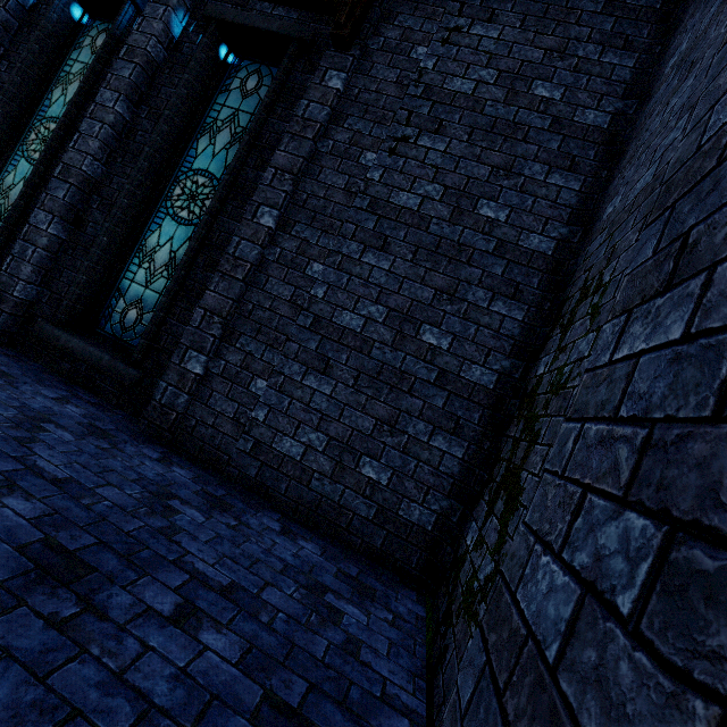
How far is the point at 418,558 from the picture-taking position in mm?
3605

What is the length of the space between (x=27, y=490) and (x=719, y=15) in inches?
227

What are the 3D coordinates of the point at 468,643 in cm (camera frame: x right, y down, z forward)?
(60, 159, 206)

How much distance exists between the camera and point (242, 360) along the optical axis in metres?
4.24

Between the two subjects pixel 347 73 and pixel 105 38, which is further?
pixel 105 38

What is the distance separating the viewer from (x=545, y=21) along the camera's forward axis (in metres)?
4.25

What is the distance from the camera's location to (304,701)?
5.93 feet

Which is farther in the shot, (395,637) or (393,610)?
(393,610)

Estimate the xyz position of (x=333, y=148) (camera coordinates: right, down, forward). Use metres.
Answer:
(-0.37, -2.64, 4.46)

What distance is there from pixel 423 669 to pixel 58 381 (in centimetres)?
516

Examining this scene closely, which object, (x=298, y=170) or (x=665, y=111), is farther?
(x=298, y=170)

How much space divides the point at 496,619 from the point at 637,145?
4016mm

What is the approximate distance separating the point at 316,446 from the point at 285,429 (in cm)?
40

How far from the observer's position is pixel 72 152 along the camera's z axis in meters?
5.07

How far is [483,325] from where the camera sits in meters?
3.84

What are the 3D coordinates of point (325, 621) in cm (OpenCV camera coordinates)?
(-26, 174, 245)

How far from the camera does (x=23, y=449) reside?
9.28ft

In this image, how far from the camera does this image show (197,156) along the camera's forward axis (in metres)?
5.33

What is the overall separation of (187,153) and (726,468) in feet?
21.7

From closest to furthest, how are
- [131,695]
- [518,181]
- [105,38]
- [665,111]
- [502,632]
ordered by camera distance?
[502,632]
[131,695]
[665,111]
[518,181]
[105,38]

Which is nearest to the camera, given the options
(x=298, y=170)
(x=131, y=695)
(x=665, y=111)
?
(x=131, y=695)

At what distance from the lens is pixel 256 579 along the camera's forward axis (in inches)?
101

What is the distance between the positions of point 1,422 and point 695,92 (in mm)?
5719
